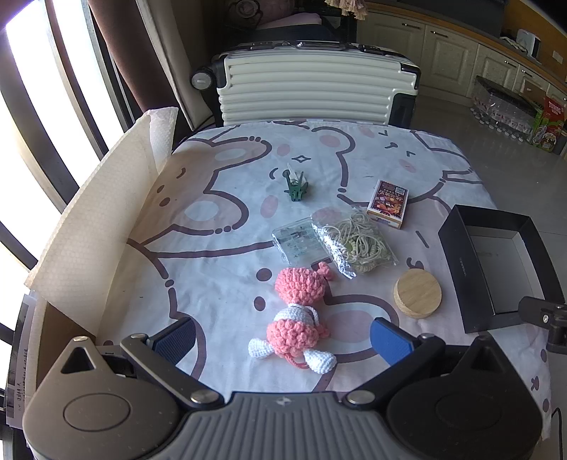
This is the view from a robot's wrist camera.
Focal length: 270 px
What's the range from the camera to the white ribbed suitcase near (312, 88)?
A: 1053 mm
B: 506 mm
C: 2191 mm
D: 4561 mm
B
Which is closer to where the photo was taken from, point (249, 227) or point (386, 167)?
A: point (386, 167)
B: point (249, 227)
B
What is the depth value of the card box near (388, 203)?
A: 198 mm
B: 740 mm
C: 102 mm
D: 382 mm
D
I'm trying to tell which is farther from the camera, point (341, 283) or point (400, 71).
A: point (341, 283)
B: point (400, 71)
B
